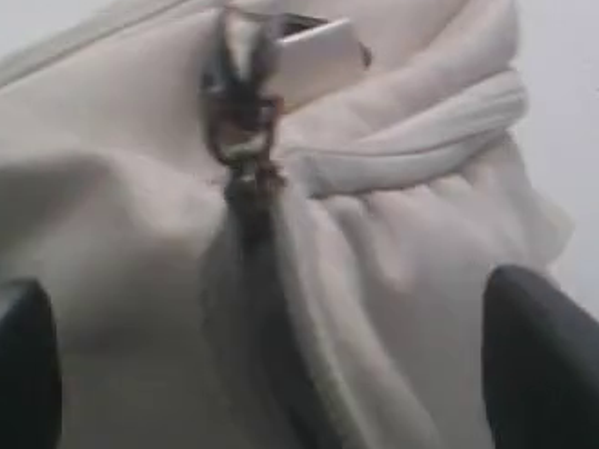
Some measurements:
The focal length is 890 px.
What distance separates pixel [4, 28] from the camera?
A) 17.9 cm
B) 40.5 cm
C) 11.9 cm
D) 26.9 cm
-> B
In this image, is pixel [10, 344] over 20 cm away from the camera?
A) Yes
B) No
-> B
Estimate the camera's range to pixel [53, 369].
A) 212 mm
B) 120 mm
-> B
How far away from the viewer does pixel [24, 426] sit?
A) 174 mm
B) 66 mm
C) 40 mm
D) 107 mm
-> D
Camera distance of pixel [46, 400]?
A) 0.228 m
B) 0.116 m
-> B
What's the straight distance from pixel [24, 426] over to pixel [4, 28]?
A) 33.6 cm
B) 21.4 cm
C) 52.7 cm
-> A
